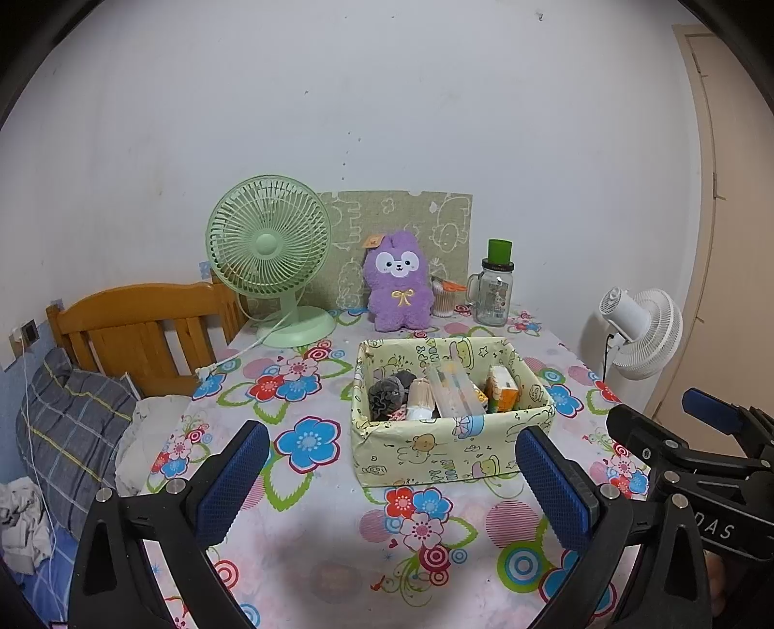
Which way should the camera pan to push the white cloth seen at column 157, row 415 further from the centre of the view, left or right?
Right
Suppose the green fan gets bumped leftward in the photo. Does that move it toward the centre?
No
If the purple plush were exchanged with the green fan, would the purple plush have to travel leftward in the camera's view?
Yes
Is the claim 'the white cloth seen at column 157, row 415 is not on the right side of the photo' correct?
Yes
